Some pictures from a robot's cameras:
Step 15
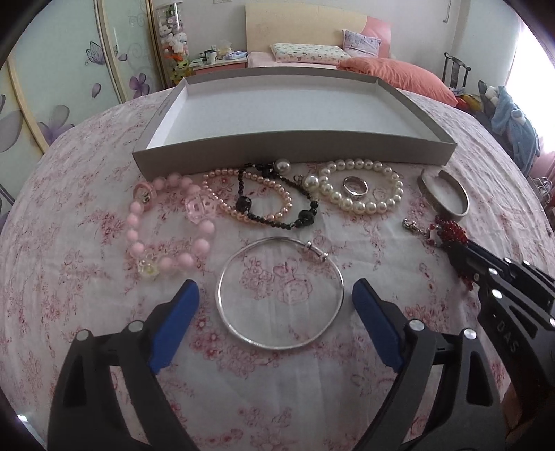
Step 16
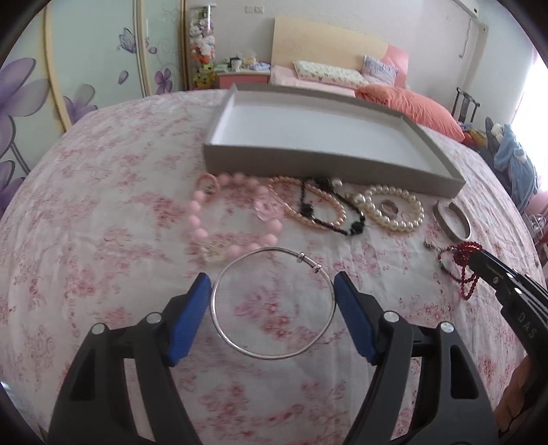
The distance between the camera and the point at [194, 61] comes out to 141.6 cm.
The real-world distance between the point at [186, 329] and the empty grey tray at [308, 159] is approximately 15.6 cm.
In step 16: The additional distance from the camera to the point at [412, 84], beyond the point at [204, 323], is 156.0 cm.
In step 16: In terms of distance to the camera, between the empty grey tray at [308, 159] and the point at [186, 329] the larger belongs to the empty grey tray at [308, 159].
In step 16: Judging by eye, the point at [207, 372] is 9.3 cm from the camera.
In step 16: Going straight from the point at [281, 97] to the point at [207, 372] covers 36.1 cm.
